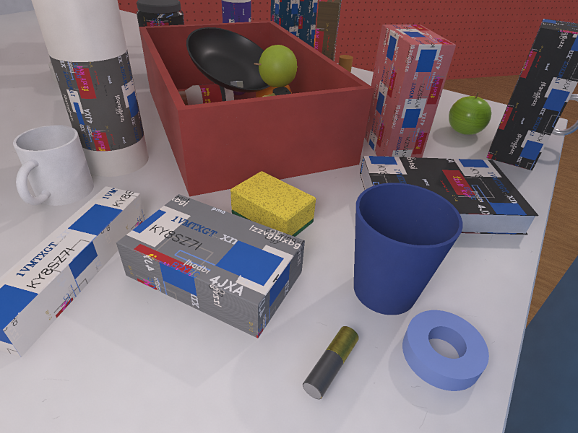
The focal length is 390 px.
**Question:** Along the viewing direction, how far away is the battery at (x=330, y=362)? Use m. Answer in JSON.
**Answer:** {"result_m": 0.318}

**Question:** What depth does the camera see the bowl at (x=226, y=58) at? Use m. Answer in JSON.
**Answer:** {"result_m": 0.682}

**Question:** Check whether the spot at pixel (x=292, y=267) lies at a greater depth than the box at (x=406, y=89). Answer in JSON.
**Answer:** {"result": false}

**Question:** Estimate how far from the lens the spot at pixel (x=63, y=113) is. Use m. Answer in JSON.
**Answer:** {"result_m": 0.687}

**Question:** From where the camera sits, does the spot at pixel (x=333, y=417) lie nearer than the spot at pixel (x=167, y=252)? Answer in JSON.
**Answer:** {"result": true}

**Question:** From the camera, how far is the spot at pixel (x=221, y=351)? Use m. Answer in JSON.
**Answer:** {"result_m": 0.341}

